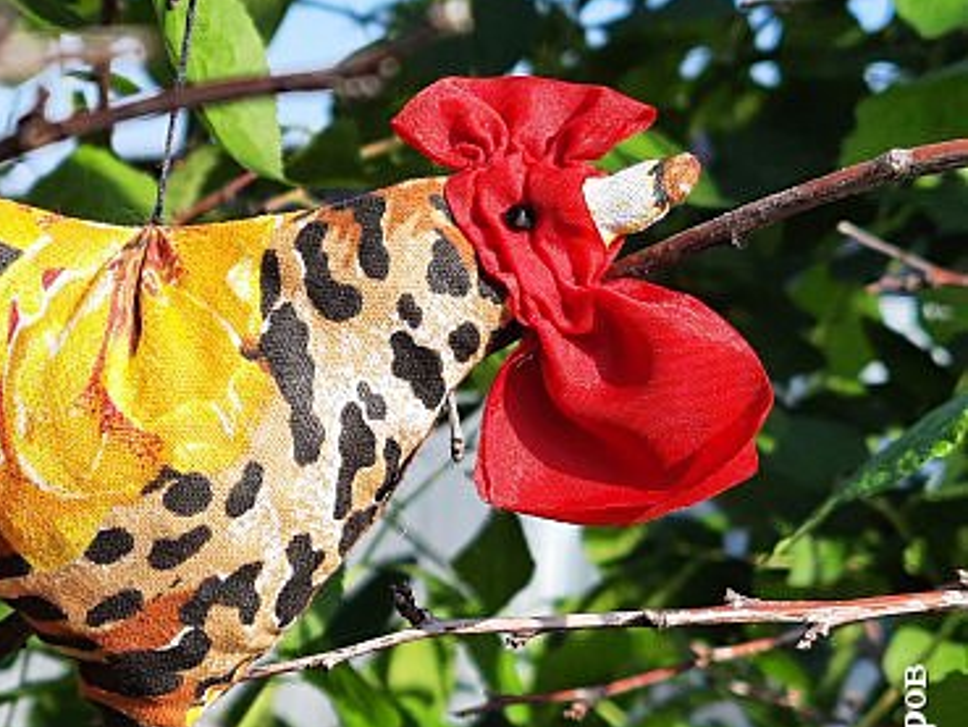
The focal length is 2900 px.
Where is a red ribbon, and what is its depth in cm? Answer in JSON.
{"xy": [588, 334], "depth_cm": 38.2}
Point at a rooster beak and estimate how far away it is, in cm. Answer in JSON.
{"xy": [638, 195], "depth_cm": 37.7}
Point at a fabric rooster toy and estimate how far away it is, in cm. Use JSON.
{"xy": [234, 384], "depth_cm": 37.5}
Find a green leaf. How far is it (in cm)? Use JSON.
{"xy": [221, 59], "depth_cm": 44.8}
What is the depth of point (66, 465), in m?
0.374
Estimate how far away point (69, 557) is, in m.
0.379
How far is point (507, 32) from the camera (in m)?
0.587
